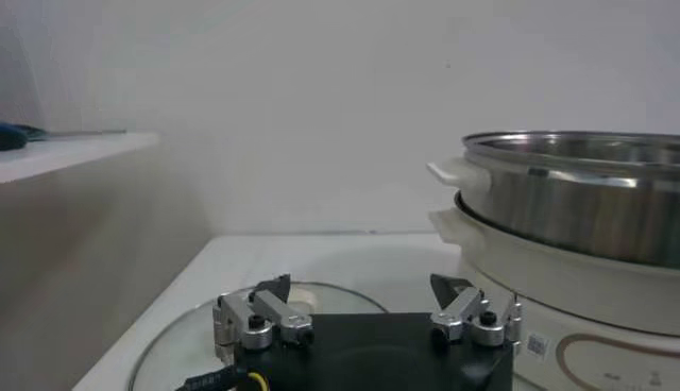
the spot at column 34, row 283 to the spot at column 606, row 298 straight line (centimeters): 98.5
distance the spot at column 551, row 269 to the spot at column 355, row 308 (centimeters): 23.8
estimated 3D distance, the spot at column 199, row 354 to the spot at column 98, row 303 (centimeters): 53.9
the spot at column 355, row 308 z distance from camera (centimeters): 44.5
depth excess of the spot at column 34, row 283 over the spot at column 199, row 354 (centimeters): 36.2
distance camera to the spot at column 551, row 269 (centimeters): 28.5
